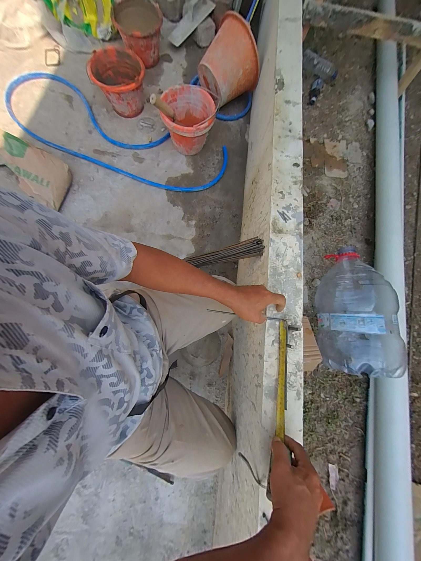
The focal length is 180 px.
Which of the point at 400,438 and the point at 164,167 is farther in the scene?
the point at 164,167

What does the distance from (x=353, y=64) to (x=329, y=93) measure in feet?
0.978

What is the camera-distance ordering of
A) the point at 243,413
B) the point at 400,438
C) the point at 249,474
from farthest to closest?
the point at 400,438 → the point at 243,413 → the point at 249,474

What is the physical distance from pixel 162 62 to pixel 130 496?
2.078m

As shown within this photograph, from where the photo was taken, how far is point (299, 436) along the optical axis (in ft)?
1.332

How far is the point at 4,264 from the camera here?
17.4cm

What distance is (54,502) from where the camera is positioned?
0.200 meters

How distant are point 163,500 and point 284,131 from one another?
4.569ft

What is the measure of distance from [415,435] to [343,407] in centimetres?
28.5

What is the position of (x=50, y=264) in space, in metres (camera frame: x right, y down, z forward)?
(-0.192, -0.020, 0.218)

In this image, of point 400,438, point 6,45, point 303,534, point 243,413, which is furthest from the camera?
point 6,45

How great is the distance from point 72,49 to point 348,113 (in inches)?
61.84

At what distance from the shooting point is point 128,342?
325mm

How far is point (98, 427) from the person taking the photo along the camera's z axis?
0.910 feet

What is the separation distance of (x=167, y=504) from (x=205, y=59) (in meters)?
1.889

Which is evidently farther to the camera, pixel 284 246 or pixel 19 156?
pixel 19 156

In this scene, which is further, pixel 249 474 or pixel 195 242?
pixel 195 242

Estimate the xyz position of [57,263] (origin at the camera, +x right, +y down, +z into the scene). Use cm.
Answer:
(-19.2, -2.2, 22.7)

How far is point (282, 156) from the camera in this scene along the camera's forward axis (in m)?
0.559

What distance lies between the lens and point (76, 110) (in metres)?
0.944

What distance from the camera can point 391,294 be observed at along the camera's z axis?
1.934 feet

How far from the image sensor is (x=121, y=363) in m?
0.303

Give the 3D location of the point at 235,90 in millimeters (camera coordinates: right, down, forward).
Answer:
(123, -942, 901)
